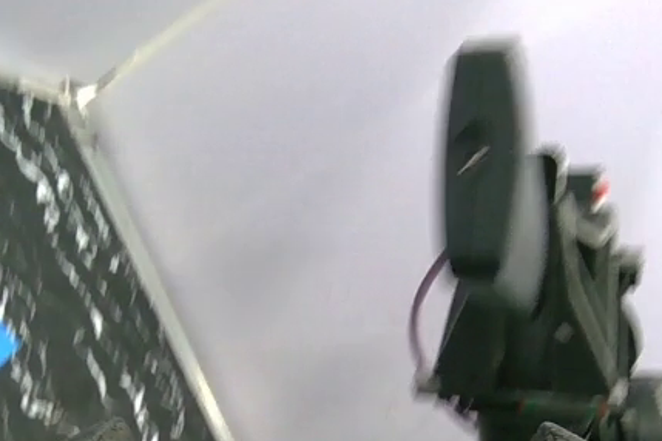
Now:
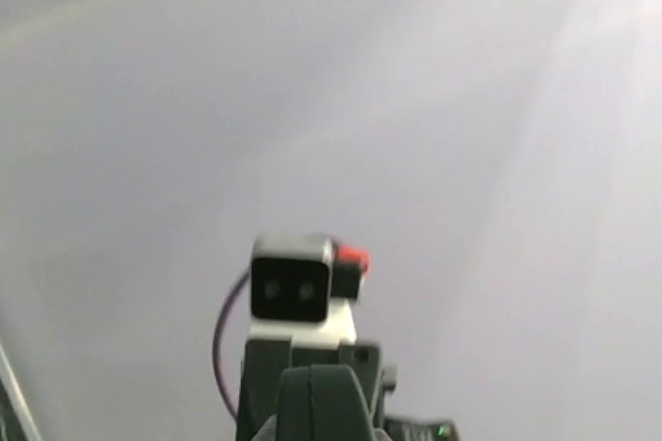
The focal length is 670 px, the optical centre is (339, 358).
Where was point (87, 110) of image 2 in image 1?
[236, 94]
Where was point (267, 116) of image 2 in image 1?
[406, 67]
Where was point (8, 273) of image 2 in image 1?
[181, 259]
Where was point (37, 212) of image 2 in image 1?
[201, 198]
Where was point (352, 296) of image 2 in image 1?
moved
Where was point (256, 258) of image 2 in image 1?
moved
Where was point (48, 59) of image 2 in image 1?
[199, 52]
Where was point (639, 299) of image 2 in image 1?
out of view
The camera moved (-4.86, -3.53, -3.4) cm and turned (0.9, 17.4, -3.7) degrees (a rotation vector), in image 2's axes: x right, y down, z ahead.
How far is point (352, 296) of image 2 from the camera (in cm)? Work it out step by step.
Same point in image 1: it moved, so can't triangulate
Estimated depth ≈ 35.3 cm
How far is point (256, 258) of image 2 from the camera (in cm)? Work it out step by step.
Same point in image 1: it moved, so can't triangulate
Estimated depth ≈ 34.1 cm
